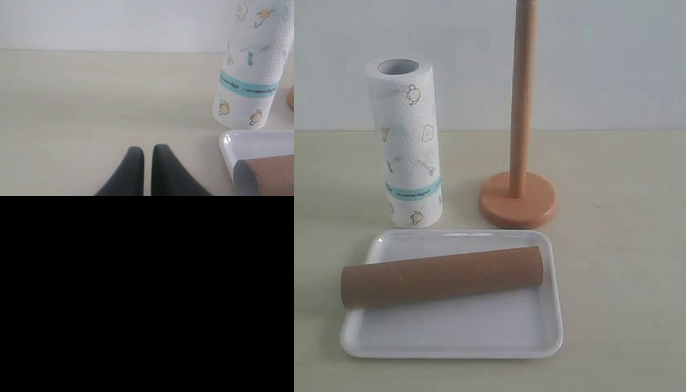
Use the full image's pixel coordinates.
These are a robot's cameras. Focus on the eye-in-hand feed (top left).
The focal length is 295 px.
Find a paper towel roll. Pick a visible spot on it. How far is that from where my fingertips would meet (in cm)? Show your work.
Where the fingertips would meet: pixel (152, 180), depth ≈ 12.0 cm
Paper towel roll: pixel (260, 49), depth ≈ 37.3 cm
Ahead = object depth - fingertip depth = 37.3 - 12.0 = 25.3 cm
Right of the fingertips ≈ 13.9 cm
Down from the fingertips ≈ -9.7 cm
Distance = √(ahead² + right² + down²) = √(25.3² + 13.9² + (-9.7)²) = 30.5 cm
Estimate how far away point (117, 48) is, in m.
0.669
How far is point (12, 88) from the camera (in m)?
0.512
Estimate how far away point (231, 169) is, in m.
0.354
